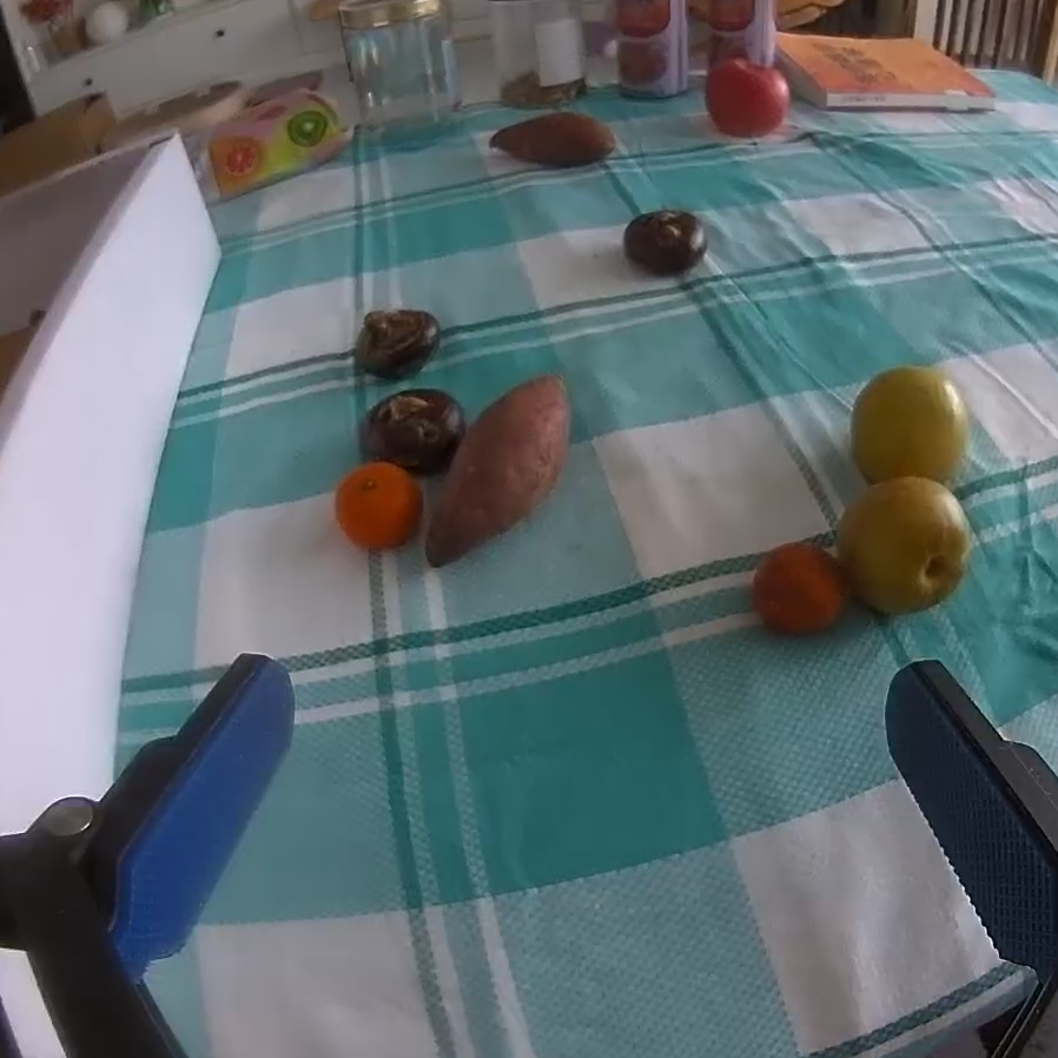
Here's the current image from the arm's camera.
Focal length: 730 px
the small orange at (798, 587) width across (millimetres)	33
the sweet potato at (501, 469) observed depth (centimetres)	26
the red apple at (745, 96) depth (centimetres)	50
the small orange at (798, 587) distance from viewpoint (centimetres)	23
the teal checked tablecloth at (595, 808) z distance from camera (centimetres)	21
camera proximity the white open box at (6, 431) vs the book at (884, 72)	white open box
